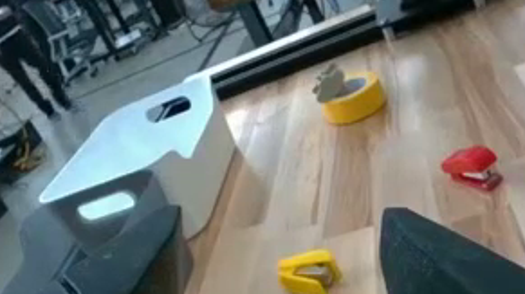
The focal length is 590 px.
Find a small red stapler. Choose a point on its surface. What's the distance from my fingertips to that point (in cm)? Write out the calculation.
Where the fingertips would meet: at (293, 245), depth ≈ 11.0 cm
Small red stapler: at (469, 165), depth ≈ 39.9 cm
Ahead = object depth - fingertip depth = 39.9 - 11.0 = 28.9 cm
Right of the fingertips ≈ 14.8 cm
Down from the fingertips ≈ -0.4 cm
Distance = √(ahead² + right² + down²) = √(28.9² + 14.8² + (-0.4)²) = 32.5 cm
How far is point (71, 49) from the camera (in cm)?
503.8
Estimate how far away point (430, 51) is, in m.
0.631
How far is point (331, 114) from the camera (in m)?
0.584
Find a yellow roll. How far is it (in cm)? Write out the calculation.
Location: (349, 109)
Edge pixels: (326, 115), (379, 84)
Apparent span = √((379 - 326)² + (115 - 84)²) = 61 px
Physical span ≈ 5.9 cm
Distance from the camera = focal length · physical span / apparent span = 590 · 5.9 / 61 = 57.1 cm
